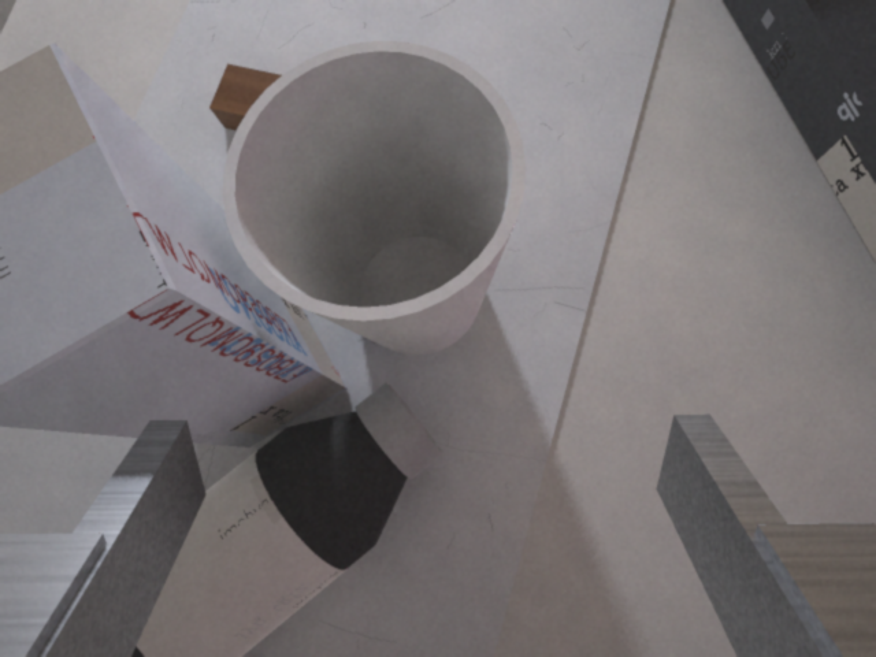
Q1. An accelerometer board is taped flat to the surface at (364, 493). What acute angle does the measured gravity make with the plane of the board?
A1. 48°

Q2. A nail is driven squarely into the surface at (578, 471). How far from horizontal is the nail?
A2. 90°

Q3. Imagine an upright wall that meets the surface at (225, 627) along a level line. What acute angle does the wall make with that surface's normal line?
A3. 40°

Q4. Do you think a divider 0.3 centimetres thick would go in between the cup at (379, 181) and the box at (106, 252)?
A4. Yep

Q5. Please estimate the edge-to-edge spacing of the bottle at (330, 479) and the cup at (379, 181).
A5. 1.2 centimetres

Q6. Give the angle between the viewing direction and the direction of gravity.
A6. 14°

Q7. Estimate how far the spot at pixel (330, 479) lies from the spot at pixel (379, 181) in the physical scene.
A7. 9.6 centimetres

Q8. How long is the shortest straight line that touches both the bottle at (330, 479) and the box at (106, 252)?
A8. 0.7 centimetres

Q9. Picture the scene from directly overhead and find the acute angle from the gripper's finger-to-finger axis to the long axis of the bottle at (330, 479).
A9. 38°

